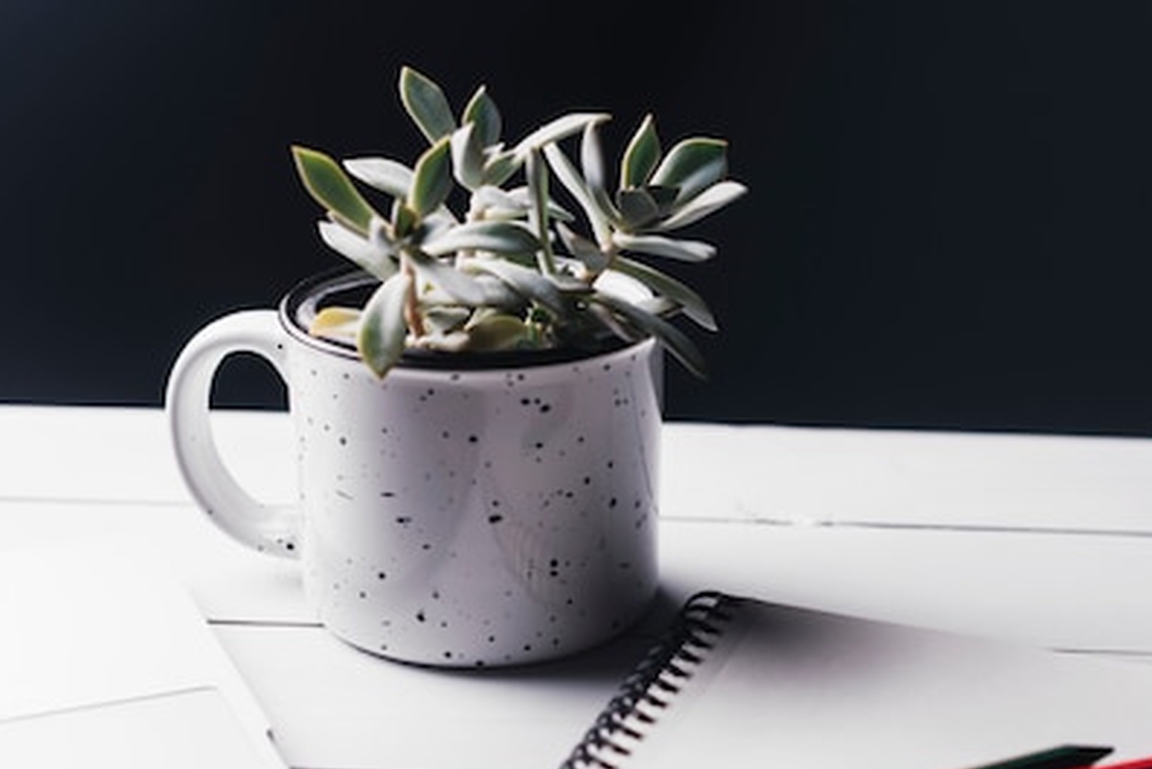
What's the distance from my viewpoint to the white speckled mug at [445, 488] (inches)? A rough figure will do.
27 in
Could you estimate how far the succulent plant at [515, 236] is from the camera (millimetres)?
669 mm
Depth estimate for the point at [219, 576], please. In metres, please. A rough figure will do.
0.78 m
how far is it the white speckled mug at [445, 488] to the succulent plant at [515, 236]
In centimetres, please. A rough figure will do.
6 cm
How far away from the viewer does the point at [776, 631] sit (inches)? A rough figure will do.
28 in
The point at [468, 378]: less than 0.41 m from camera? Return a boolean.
false
